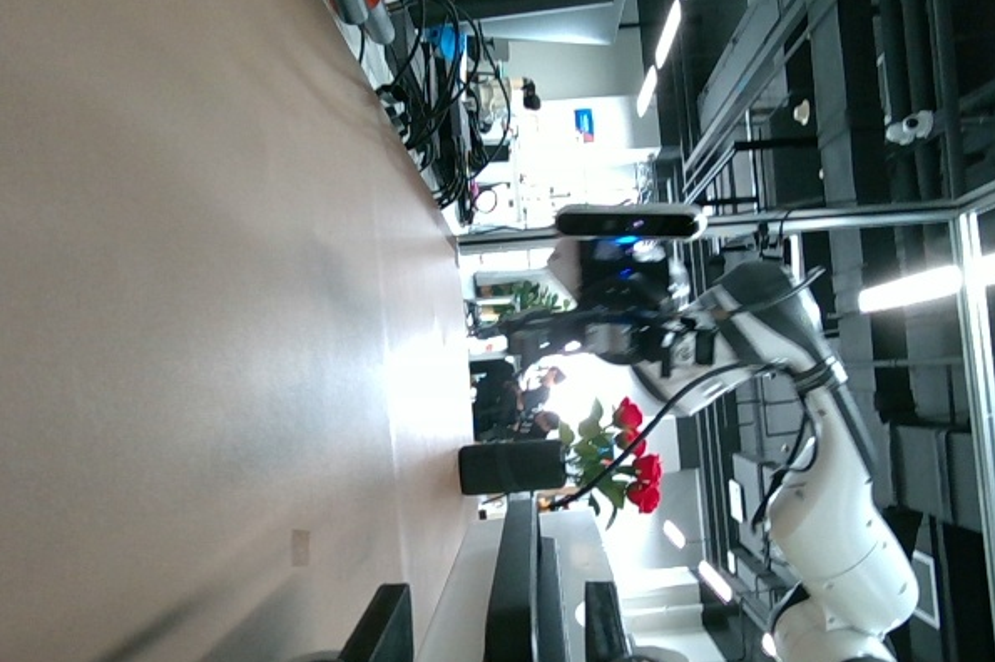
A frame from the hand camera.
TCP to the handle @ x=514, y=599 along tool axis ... 0.3 in
